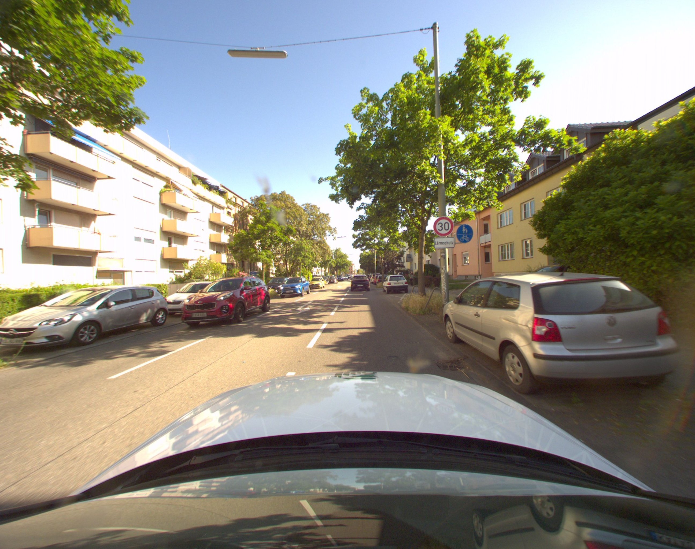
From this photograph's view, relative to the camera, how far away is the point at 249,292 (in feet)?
33.3

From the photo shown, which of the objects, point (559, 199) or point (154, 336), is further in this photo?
point (559, 199)

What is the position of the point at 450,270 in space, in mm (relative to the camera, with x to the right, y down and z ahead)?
(14606, -379, 38586)

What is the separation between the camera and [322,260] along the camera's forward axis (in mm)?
53071

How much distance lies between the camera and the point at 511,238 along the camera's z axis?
22.9m

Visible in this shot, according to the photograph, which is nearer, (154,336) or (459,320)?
(459,320)

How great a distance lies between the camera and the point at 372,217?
1310 cm

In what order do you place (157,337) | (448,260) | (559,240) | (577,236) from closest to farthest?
(577,236) < (559,240) < (157,337) < (448,260)

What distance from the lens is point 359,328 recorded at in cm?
747

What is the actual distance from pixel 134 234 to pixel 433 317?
2633cm

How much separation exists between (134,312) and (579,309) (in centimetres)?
1088

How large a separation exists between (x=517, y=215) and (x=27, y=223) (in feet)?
111

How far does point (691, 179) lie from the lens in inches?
187

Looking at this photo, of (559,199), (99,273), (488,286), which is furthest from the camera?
(99,273)

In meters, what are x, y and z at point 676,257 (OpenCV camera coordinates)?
(6.34, -0.30, 5.09)

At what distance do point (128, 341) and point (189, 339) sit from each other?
169 cm

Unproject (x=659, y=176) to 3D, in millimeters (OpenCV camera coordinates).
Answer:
(6651, -2070, 5639)

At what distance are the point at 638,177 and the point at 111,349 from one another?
12463mm

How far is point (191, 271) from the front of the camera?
26.8 meters

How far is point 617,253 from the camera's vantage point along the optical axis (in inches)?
234

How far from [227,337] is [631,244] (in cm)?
914

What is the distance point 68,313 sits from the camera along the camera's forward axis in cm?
657
